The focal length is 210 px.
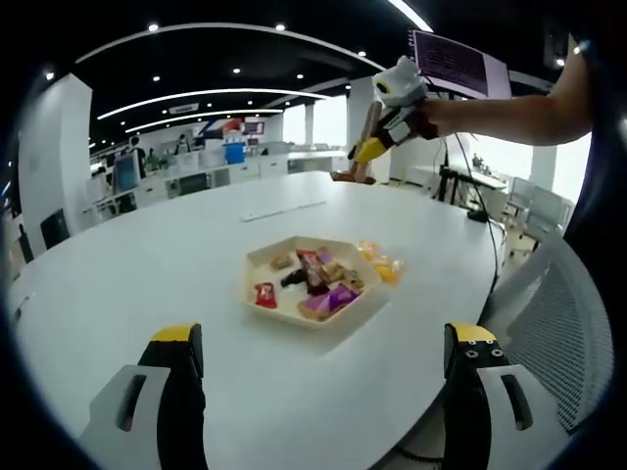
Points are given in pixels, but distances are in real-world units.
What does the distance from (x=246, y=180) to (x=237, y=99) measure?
4862 mm

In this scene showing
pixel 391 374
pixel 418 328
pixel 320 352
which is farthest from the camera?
pixel 418 328

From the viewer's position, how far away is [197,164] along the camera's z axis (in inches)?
76.91

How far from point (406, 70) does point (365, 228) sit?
1.252ft

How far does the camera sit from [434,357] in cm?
18.8

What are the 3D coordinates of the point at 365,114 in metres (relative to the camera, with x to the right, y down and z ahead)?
(0.938, -2.625, 3.755)

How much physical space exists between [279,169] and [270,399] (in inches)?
107.36

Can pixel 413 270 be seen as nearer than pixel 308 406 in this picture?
No

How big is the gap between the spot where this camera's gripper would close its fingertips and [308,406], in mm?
112

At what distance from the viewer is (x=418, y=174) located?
14.574 feet

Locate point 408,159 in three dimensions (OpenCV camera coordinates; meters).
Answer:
(2.123, -1.941, 4.521)

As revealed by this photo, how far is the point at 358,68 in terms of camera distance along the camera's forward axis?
340.8 cm

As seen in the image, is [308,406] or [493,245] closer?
[308,406]

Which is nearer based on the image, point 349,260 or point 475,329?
point 475,329

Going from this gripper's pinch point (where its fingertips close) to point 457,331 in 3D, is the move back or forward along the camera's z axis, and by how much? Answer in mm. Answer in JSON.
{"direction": "back", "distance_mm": 38}

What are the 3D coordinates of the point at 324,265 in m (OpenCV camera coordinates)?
(0.005, 0.045, 0.338)

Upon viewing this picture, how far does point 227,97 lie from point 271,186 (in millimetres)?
6022

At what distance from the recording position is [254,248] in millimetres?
427

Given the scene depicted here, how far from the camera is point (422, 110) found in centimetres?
25.5

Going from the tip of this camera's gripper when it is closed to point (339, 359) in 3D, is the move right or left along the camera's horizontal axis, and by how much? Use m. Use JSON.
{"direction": "right", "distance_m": 0.022}

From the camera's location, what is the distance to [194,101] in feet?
13.631

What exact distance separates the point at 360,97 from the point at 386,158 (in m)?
1.513

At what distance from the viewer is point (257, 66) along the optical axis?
3178 millimetres

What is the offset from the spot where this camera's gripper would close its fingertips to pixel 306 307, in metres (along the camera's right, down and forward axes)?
(-0.017, 0.040, 0.133)

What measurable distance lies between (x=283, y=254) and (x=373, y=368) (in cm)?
25.6

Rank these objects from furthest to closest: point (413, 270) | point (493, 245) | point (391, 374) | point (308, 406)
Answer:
point (493, 245) > point (413, 270) > point (391, 374) > point (308, 406)

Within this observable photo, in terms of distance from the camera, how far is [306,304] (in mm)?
263
